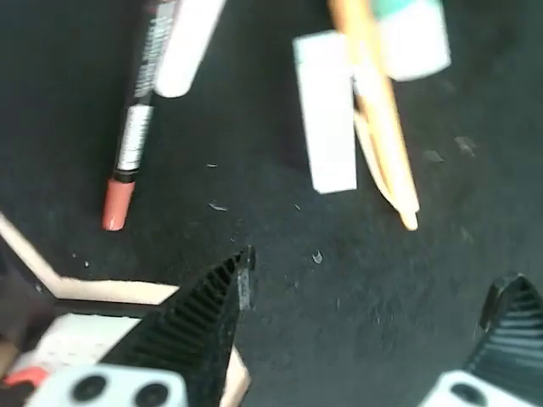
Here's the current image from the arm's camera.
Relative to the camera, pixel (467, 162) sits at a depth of 0.190 m.
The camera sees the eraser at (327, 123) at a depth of 0.175 m.
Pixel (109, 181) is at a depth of 0.184 m.
